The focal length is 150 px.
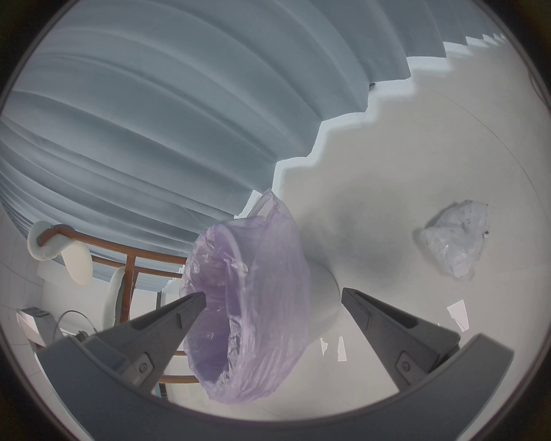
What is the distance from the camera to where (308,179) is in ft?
1.361

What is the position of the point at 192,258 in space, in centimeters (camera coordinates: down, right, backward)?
(6.6, -14.3, -23.3)

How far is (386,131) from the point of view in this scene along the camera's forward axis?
0.266 metres

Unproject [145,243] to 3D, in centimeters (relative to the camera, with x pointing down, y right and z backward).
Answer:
(14.3, -80.4, -73.4)

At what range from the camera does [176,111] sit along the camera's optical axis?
289 mm

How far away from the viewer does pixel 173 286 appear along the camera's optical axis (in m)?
1.393

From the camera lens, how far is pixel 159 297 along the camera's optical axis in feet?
7.060

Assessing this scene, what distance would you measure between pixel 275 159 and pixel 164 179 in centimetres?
39.3

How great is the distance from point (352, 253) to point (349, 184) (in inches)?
6.20

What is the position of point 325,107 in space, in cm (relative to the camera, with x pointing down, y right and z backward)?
(-32.2, 14.6, -35.1)

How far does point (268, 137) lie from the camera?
40.7 centimetres

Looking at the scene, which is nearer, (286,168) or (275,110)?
(275,110)

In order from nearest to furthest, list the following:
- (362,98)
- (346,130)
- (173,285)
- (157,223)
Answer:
1. (362,98)
2. (346,130)
3. (157,223)
4. (173,285)

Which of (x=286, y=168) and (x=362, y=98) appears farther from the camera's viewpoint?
(x=286, y=168)

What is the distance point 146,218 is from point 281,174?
0.647 m

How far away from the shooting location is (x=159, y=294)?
84.92 inches

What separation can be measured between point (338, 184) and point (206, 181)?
1.401ft

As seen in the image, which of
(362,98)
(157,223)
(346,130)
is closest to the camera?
(362,98)

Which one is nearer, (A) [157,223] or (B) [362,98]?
(B) [362,98]

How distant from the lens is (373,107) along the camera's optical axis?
0.985 feet

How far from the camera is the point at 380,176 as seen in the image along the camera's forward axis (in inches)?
10.44

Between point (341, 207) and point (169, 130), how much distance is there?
1.490 feet

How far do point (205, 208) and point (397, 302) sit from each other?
24.91 inches
